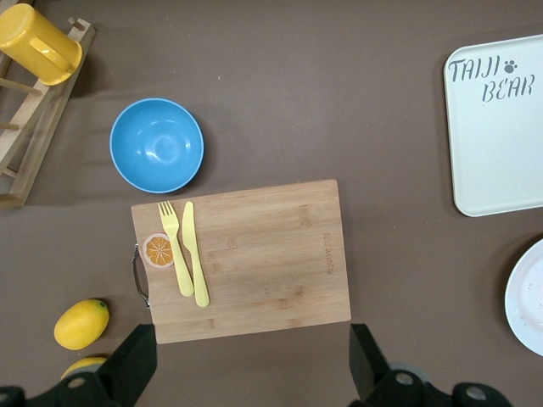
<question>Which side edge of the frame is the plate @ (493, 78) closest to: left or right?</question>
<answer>right</answer>
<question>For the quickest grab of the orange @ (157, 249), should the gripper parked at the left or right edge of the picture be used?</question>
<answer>left</answer>
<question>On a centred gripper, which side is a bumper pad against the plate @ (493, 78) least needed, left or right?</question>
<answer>left</answer>
